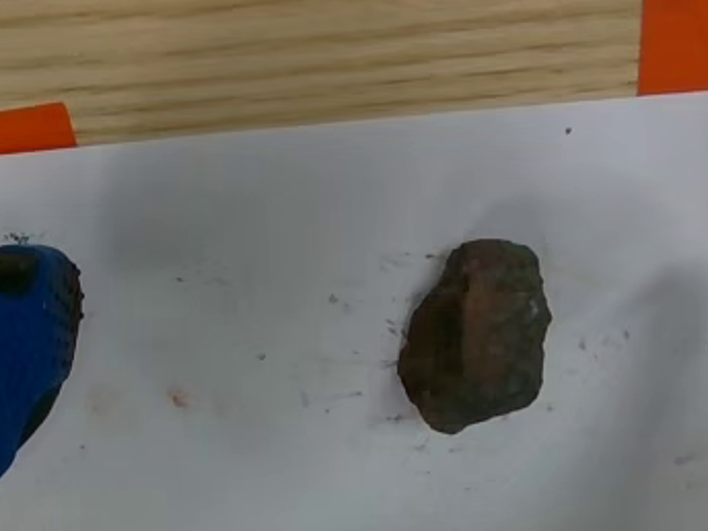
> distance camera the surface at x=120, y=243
about 4.9 inches
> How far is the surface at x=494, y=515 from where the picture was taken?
about 5.8 inches
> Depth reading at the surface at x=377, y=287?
about 5.1 inches
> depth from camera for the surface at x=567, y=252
about 5.1 inches
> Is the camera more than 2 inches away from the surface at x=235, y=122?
yep
